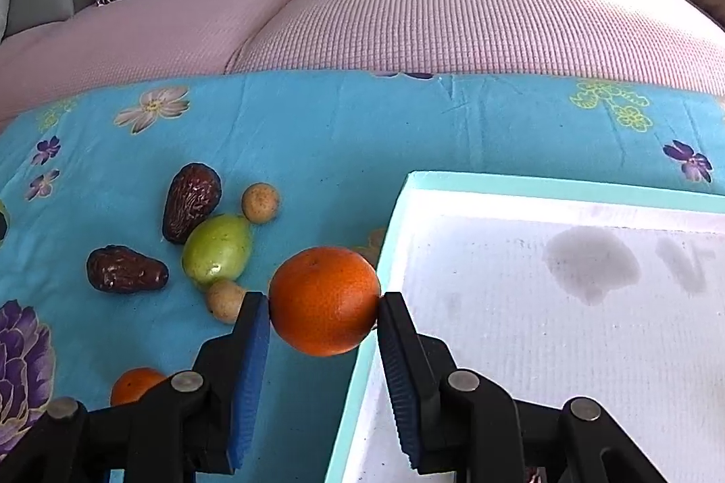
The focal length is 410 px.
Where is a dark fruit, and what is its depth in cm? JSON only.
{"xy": [194, 192], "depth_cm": 26.7}
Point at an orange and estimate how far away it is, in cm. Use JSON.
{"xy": [322, 292], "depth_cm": 11.7}
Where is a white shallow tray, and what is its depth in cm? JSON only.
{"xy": [540, 323], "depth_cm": 18.0}
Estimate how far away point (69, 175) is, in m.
0.349
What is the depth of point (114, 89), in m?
0.452
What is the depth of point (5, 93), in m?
0.634
